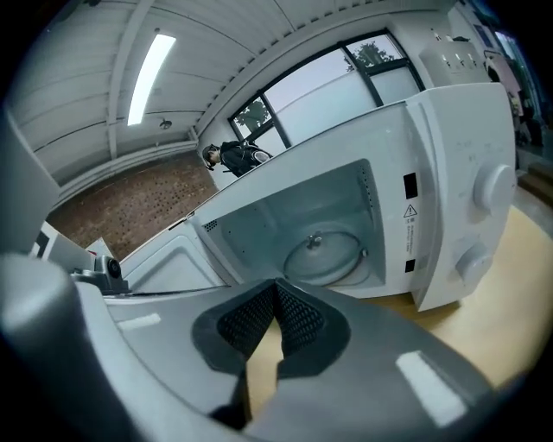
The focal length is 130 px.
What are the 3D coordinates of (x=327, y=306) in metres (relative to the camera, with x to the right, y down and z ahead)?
(0.029, 0.050, 0.063)

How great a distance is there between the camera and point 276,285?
96 mm

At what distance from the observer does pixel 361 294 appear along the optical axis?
164 millimetres

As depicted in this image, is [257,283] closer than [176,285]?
Yes

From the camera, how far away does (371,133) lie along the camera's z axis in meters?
0.08

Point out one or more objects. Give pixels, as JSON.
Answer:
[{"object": "glass turntable plate", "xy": [324, 258]}]

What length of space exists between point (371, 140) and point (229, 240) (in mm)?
303

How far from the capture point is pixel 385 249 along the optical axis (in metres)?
0.12

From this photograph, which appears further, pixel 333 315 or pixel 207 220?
pixel 207 220

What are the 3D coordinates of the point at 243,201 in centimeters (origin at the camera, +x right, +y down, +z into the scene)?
(-4.2, -2.1, 15.9)

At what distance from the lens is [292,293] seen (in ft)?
0.27

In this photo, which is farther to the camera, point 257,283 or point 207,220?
point 207,220

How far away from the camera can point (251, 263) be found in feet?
1.06

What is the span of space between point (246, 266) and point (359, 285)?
0.812ft

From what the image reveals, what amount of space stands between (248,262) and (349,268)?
0.23 meters

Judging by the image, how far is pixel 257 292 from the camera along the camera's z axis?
0.08m

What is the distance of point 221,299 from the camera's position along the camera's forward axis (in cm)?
6.9
